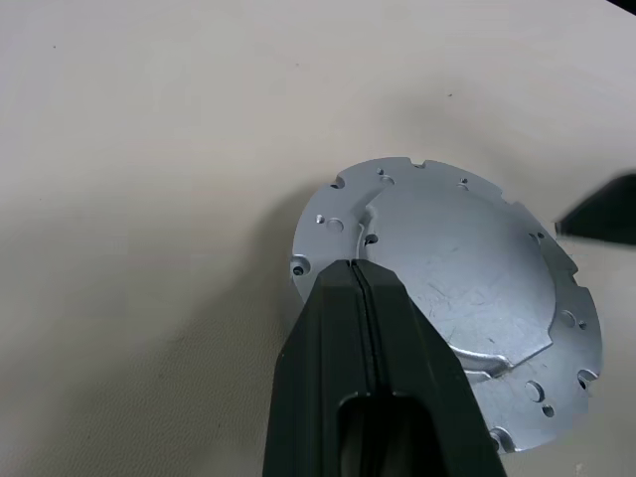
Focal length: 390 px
Query: Between the round silver lid seen at <467, 288> and the surface at <233, 266>, which is nearer the lens?
Result: The round silver lid seen at <467, 288>.
Query: Range to the surface at <144, 413>?
Result: 10 cm.
Query: Give the 3D distance separating the round silver lid seen at <467, 288> and the surface at <96, 440>.
Result: 10 cm.
Query: Give the depth of the surface at <322, 273> relative to the camera.
Result: 9 cm.
Query: what depth is the surface at <96, 440> at
Result: 10 cm.
Query: distance camera the surface at <514, 352>
Result: 10 cm.
